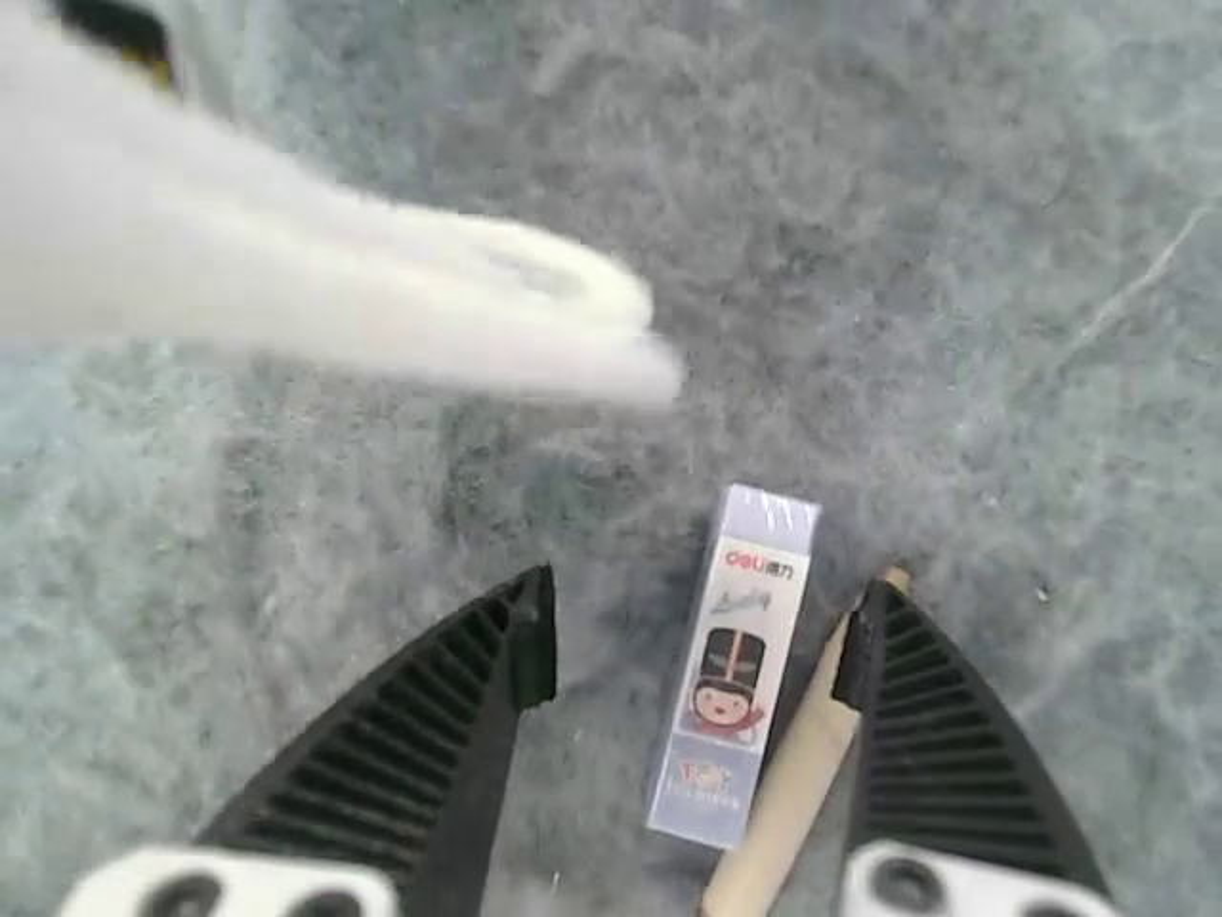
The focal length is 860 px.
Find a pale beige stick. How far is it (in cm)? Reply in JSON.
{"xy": [749, 877], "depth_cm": 15.2}
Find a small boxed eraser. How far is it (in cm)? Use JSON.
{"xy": [757, 562], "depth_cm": 14.7}
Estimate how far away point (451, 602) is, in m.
0.163
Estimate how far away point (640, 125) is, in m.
0.167
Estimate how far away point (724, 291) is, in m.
0.163
